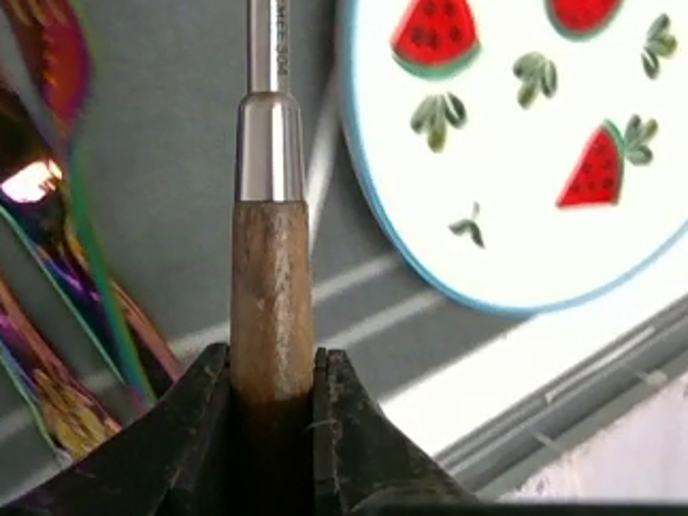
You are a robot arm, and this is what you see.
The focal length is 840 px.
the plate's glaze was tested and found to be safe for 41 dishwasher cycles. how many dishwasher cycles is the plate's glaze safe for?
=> the plate's glaze is safe for 41 dishwasher cycles.
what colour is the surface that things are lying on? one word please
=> grey
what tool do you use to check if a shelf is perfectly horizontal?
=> a spirit level
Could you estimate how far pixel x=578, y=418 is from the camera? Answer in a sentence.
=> The z-distance from the camera to pixel x=578, y=418 is 38.7 centimeters.
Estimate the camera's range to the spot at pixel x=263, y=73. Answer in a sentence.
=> From the lens, the spot at pixel x=263, y=73 is about 11.7 centimeters away.
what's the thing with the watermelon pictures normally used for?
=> it's a plate, normally used for serving or eating food.
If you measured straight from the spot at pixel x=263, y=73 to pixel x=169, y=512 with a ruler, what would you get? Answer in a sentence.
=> Measured point to point, the spot at pixel x=263, y=73 and pixel x=169, y=512 are 6.4 centimeters apart.
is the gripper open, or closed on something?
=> closed on a wooden handle
